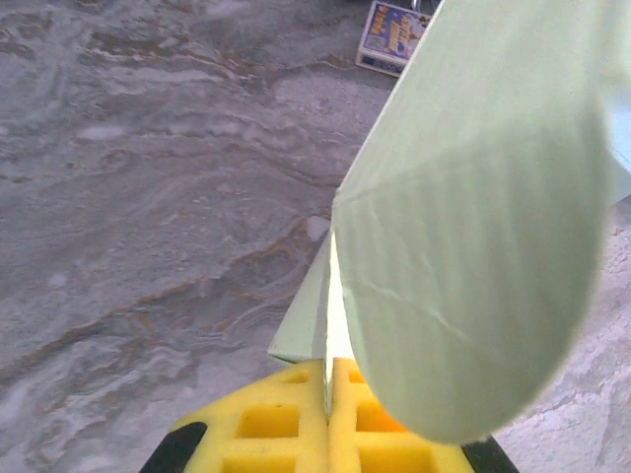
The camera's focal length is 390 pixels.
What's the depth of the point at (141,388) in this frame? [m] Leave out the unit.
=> 0.239
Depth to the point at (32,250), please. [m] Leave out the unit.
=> 0.259
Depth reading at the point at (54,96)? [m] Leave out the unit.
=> 0.297
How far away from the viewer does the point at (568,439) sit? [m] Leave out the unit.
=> 0.254
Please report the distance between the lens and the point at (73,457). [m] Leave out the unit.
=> 0.225
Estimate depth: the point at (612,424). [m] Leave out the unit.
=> 0.260
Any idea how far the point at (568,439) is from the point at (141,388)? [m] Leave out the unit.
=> 0.280
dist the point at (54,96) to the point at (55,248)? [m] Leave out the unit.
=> 0.126
